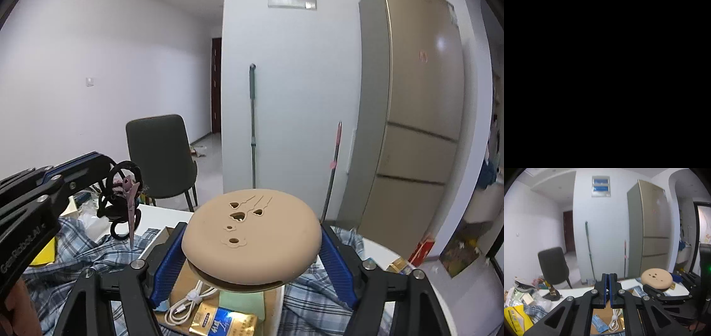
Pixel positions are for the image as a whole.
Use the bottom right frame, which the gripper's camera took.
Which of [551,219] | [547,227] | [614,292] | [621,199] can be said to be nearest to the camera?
[614,292]

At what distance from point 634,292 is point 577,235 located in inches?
47.83

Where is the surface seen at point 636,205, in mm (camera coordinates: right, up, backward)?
(409, 707, -901)

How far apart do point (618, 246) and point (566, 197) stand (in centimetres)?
279.5

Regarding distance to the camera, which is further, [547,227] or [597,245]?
[547,227]

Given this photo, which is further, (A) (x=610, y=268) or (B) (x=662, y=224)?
(A) (x=610, y=268)

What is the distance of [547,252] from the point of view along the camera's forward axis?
737 mm

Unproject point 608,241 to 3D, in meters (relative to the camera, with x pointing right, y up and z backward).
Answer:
(0.013, 0.237, -1.353)

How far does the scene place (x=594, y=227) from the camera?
1251 millimetres

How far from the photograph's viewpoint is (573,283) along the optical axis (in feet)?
5.44

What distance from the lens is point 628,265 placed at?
5.133 feet

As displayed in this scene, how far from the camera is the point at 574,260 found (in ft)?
9.71

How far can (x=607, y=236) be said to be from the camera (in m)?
1.33

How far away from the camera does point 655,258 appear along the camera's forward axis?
1.01 meters

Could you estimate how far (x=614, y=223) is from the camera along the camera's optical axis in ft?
4.17

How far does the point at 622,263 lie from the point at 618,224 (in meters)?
0.75

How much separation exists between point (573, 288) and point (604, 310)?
4.845ft
